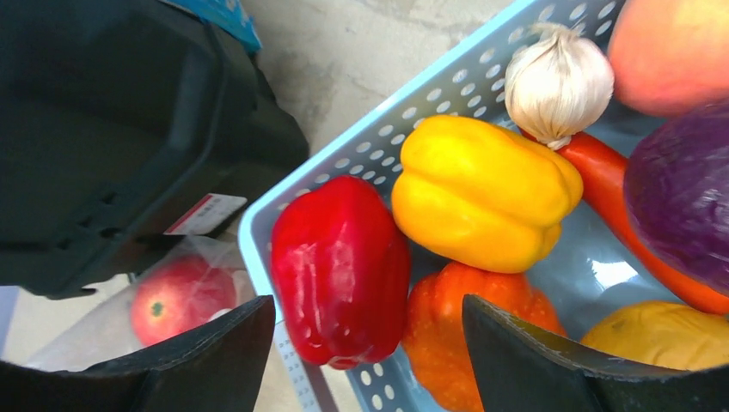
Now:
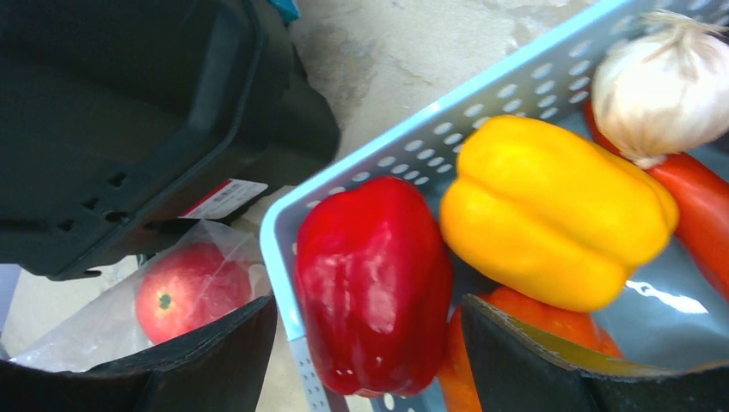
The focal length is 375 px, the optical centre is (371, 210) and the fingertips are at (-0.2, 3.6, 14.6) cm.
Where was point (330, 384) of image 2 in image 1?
[306, 356]
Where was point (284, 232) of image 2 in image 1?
[260, 233]
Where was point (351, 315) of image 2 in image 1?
[318, 295]
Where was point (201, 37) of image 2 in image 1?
[175, 70]
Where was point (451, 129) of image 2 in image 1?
[394, 130]
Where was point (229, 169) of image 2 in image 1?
[208, 181]
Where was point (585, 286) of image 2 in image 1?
[511, 249]
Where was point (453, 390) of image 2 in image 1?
[415, 353]
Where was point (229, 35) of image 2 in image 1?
[198, 67]
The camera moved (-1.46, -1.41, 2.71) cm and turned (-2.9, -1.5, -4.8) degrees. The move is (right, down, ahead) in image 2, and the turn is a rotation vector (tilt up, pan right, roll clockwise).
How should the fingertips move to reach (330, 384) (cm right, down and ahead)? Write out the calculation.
Same point in image 1: (306, 356)
Lens distortion: small
Without the rotation = (306, 356) rotated by (2.9, 1.5, 4.8) degrees = (306, 329)
Parallax in y = 329 - 384 = -55 px
Pixels from centre = 329 - 210 = 119 px
Depth = (focal length · move down - pixels from centre · move ahead) / parallax = (375 · (-1.41) - 119 · 2.71) / (-55) = (-528.75 - 322.49) / (-55) = -851.24 / (-55) = 15.5 cm
Right of the camera = (x - centre x) · depth / focal length = (330 - 371) · 15.5 / 375 = -1.7 cm
Down from the camera = (y - centre y) · depth / focal length = (384 - 210) · 15.5 / 375 = 7.2 cm
From the fingertips = (right, down, depth) - fingertips = (-1.7, 7.2, 15.5) - (-0.2, 3.6, 14.6) = (-1.5, 3.6, 0.9) cm
Is that point where the fingertips would close? no
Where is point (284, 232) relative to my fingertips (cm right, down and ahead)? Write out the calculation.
Same point in image 1: (260, 233)
Lens distortion: small
Without the rotation = (260, 233) rotated by (2.9, 1.5, 4.8) degrees = (270, 205)
Parallax in y = 205 - 232 = -27 px
Pixels from centre = 205 - 210 = -5 px
Depth = (focal length · move down - pixels from centre · move ahead) / parallax = (375 · (-1.41) - (-5) · 2.71) / (-27) = (-528.75 - (-13.55)) / (-27) = -515.2 / (-27) = 19.1 cm
Right of the camera = (x - centre x) · depth / focal length = (284 - 371) · 19.1 / 375 = -4.4 cm
Down from the camera = (y - centre y) · depth / focal length = (232 - 210) · 19.1 / 375 = 1.1 cm
From the fingertips = (right, down, depth) - fingertips = (-4.4, 1.1, 19.1) - (-0.2, 3.6, 14.6) = (-4.2, -2.5, 4.5) cm
Is that point where the fingertips would close? no
